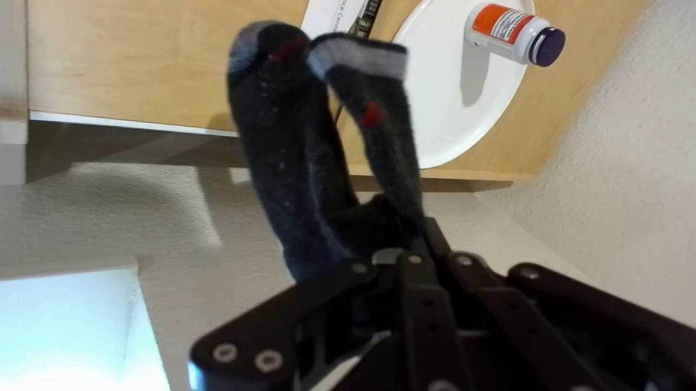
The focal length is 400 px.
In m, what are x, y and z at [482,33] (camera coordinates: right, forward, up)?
(0.162, 0.481, 0.198)

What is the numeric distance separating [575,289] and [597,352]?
0.017 m

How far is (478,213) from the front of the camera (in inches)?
34.61

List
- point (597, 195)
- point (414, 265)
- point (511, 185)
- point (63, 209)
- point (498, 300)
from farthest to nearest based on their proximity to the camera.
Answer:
point (511, 185) → point (597, 195) → point (63, 209) → point (414, 265) → point (498, 300)

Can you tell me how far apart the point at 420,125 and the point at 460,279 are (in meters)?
0.450

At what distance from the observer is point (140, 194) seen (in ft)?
1.704

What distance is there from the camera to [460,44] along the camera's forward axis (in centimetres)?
50.3

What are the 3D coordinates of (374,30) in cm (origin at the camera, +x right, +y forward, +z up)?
(3.1, 46.2, 19.4)

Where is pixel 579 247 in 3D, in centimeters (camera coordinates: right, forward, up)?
(47.2, 81.3, -10.3)

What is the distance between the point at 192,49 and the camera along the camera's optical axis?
385mm

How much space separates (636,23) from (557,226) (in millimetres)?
396

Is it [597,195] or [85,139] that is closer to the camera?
[85,139]

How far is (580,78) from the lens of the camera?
0.701 metres

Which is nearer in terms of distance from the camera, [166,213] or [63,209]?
[63,209]

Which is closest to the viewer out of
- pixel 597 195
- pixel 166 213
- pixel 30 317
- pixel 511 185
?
pixel 30 317

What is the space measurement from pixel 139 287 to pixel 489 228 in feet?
2.181

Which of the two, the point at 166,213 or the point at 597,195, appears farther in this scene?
the point at 597,195

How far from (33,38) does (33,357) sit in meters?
0.288

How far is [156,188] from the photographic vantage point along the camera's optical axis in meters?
0.542

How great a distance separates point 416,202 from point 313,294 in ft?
0.203

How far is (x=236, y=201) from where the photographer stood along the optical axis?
1.907ft

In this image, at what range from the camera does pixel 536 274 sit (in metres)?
0.119

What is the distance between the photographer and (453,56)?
0.508 m
